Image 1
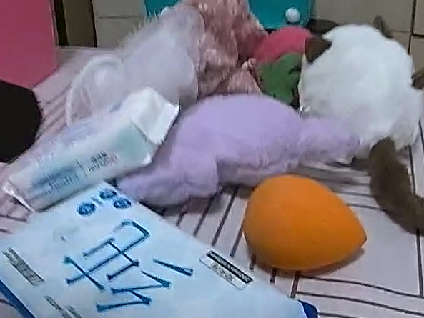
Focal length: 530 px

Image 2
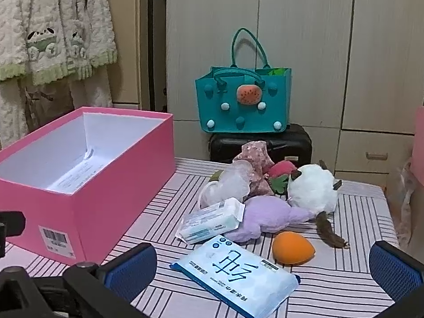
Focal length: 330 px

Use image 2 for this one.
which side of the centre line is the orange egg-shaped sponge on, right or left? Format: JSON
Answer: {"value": "right"}
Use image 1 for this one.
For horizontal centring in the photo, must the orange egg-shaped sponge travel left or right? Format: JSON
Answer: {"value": "left"}
